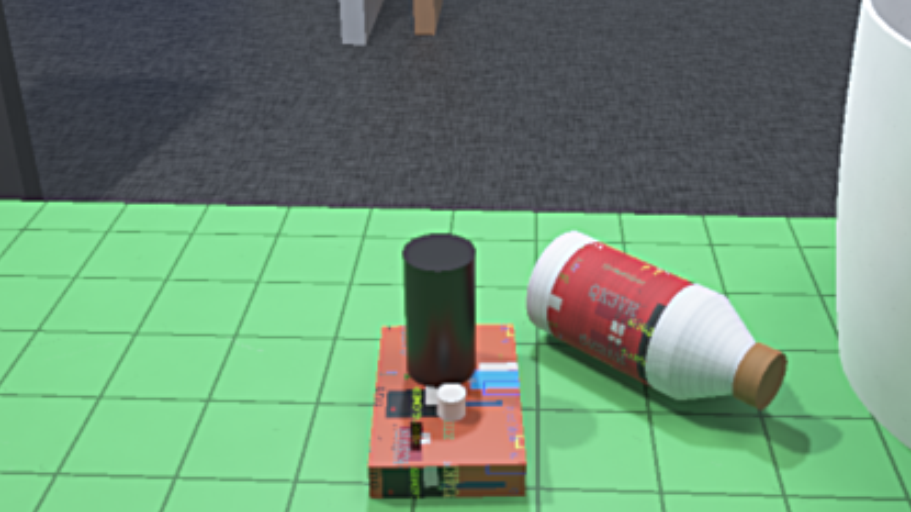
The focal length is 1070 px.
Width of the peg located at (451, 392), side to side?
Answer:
0.013 metres
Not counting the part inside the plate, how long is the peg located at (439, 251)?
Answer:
0.068 metres
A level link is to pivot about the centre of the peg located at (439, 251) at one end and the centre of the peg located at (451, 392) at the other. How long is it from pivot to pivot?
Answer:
0.036 metres
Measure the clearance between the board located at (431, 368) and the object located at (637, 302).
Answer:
0.011 metres
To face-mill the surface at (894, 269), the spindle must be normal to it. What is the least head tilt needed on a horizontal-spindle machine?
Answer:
5 deg
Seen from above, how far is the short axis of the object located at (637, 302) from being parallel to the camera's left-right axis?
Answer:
45 deg
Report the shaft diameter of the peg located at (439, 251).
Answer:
0.036 metres
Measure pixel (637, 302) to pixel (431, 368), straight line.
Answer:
0.109 metres
